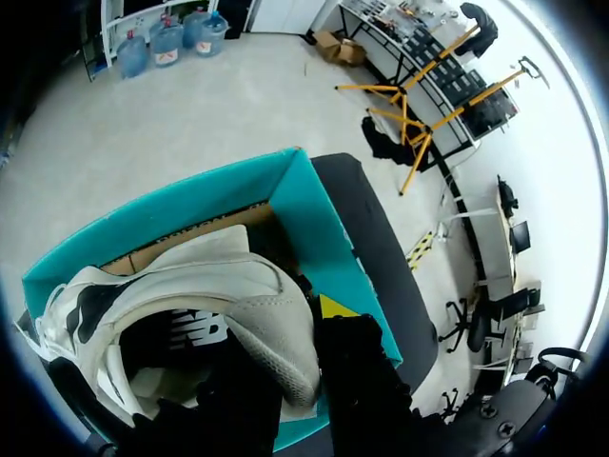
### What's the distance from my viewpoint to the point at column 433, row 193?
195 centimetres

### Distance between the point at column 433, row 193 and the point at column 281, row 232 please
223 centimetres

### Which is nearer to the camera, would you say: the point at column 461, row 220 or the point at column 302, row 208?
The point at column 302, row 208

